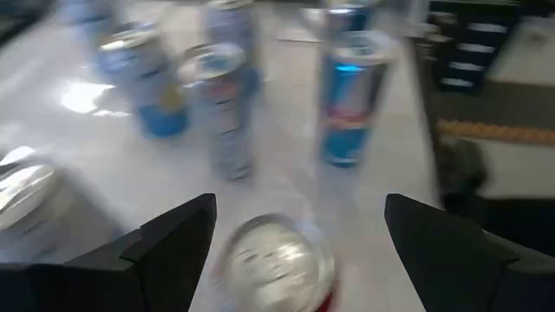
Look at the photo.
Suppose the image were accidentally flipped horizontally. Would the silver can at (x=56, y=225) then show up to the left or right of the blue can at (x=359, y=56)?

right

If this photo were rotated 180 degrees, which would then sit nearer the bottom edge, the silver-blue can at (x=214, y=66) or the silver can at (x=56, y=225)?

the silver-blue can

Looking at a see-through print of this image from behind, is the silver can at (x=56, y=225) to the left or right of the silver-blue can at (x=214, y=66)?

right

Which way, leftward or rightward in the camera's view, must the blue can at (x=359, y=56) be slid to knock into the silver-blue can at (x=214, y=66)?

leftward

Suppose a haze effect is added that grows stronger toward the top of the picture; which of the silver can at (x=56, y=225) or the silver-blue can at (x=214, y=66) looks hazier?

the silver-blue can

